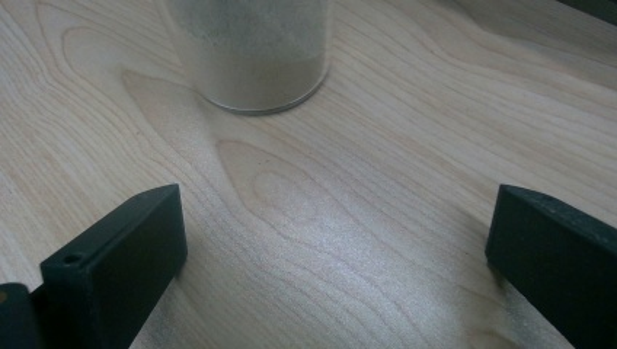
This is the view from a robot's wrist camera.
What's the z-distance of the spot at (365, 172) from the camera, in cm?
approx. 10.3 cm

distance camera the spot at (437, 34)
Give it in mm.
approx. 132 mm

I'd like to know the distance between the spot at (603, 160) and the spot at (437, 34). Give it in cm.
approx. 7.5 cm

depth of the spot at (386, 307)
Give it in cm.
approx. 8.6 cm

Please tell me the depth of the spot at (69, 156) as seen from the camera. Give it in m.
approx. 0.109 m

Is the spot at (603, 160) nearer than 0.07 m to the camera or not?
no

